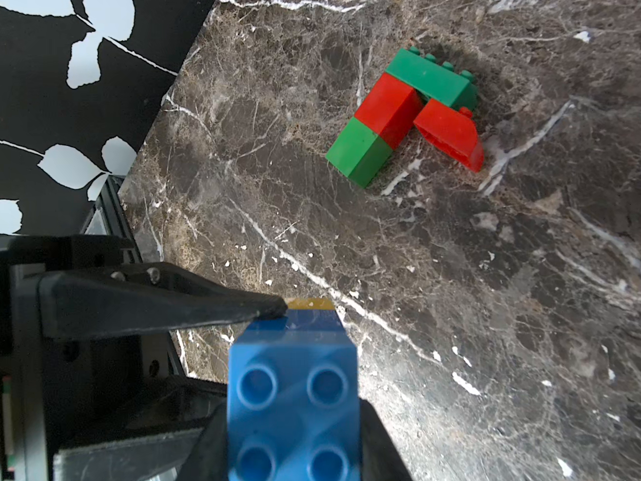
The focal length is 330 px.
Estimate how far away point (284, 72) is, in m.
0.377
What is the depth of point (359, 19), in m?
0.323
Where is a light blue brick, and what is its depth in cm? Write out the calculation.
Location: (294, 436)
Edges: (227, 412), (359, 412)
Size in pixels = 359 − 227 = 132 px
Real size ≈ 3.2 cm
Distance from the camera = focal length × real size ÷ size in pixels = 330 × 3.2 ÷ 132 = 8.0 cm
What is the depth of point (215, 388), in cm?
14.8
